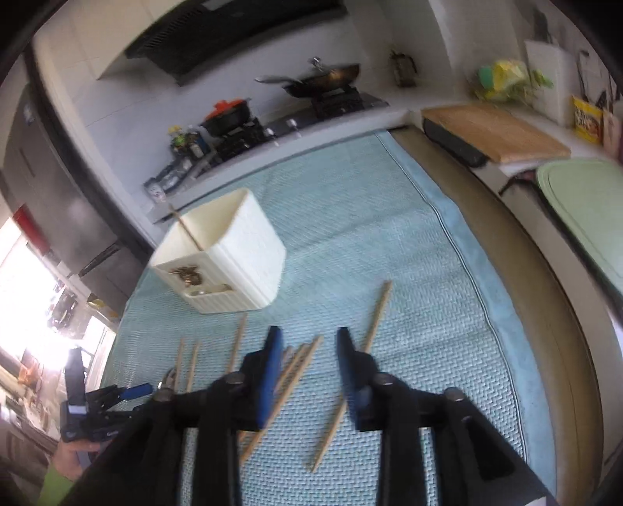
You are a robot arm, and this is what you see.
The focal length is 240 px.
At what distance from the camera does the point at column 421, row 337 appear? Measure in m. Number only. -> 0.224
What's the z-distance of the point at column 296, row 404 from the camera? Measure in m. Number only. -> 0.224
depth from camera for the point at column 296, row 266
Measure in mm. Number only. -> 362
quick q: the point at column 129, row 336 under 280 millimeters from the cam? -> Nope
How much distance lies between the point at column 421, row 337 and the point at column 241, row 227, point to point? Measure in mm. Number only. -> 240
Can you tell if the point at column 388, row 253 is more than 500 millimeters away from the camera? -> Nope
